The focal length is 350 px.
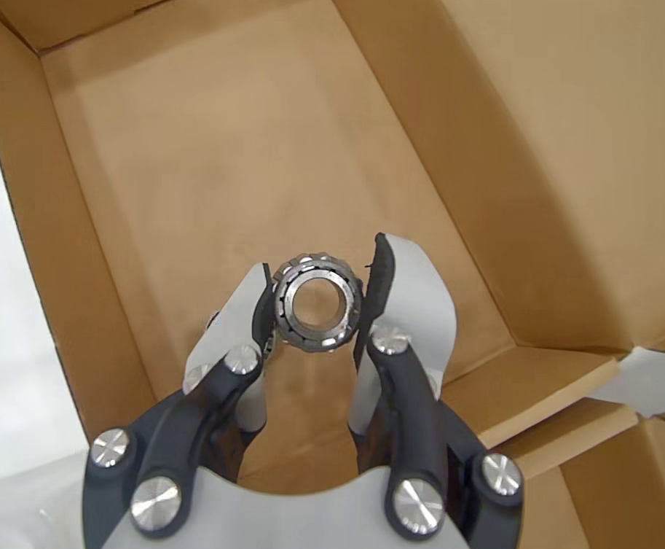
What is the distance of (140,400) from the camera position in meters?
0.170

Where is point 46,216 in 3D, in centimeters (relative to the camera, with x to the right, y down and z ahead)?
(-13.7, -2.7, 15.1)

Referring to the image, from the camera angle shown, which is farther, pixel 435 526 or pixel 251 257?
pixel 251 257

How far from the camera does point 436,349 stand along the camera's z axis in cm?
9.2

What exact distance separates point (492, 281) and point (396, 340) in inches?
5.20

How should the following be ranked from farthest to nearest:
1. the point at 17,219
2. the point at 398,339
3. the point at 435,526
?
the point at 17,219 > the point at 398,339 > the point at 435,526

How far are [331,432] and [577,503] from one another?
0.140m

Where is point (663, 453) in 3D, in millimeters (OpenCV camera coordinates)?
(128, 70, 134)

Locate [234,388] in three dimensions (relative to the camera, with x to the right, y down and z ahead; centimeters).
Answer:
(-2.3, 2.6, 8.0)

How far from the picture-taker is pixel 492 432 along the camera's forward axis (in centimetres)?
13.5

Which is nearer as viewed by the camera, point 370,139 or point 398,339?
point 398,339

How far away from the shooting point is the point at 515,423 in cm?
13.7

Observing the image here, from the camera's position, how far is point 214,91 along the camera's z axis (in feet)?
0.687

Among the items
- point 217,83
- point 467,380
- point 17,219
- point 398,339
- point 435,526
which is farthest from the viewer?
point 217,83

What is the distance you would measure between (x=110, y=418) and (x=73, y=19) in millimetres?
242

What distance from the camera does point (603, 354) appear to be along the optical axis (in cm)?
15.3

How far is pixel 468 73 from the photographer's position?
16.1cm

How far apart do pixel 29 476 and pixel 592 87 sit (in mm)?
343

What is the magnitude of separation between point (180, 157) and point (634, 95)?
0.750ft

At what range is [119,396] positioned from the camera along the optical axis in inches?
6.04

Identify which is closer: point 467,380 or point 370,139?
point 467,380

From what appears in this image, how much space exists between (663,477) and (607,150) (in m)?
0.133

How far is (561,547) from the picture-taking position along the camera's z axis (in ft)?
0.630
